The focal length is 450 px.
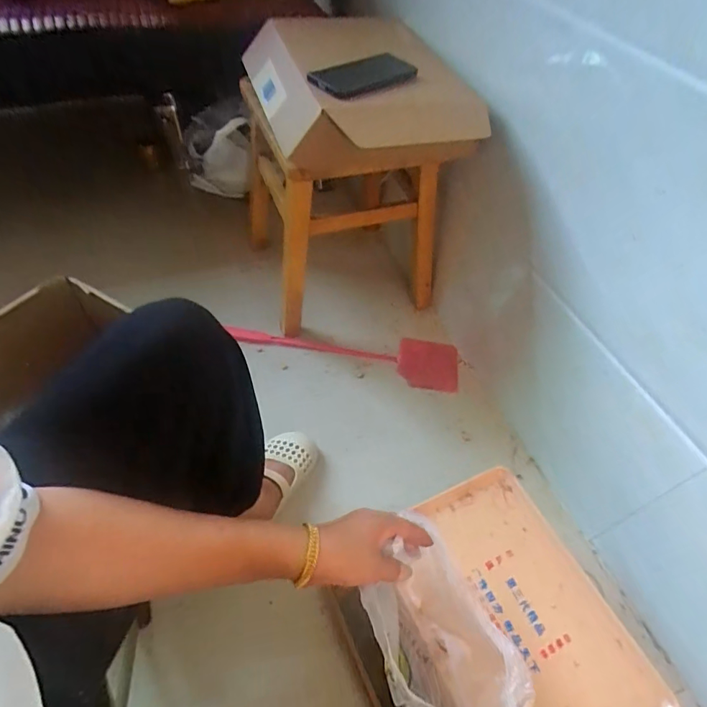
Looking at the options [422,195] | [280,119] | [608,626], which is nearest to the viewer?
[608,626]

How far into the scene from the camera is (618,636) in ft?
1.809

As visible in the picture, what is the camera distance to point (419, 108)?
775mm

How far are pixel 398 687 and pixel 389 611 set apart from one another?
64mm

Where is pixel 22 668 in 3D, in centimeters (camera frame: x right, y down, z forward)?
(-19.9, 18.9, 27.0)

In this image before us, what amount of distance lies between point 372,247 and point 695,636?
34.89 inches

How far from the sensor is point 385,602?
1.517 ft

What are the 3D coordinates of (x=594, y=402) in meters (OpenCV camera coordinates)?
(0.408, 0.083, 0.762)

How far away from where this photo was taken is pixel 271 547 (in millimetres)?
370

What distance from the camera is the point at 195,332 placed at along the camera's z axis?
0.400 m

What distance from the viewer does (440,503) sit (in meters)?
0.642

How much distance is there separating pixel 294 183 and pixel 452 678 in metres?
0.701

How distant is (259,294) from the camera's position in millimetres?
944

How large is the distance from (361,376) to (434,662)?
514mm

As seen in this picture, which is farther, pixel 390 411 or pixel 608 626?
pixel 390 411

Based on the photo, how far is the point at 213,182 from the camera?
116.6cm

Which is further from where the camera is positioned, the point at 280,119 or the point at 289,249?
the point at 289,249

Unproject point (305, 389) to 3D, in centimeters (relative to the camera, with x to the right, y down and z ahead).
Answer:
(-9.4, 7.0, 88.5)

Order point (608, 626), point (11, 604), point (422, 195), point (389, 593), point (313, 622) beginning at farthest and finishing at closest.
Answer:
point (422, 195) > point (313, 622) > point (608, 626) > point (389, 593) > point (11, 604)

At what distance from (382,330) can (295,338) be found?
0.189 metres

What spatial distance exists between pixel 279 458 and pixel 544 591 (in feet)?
1.405

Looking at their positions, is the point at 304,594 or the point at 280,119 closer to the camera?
the point at 304,594

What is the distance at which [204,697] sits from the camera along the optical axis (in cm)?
58.6
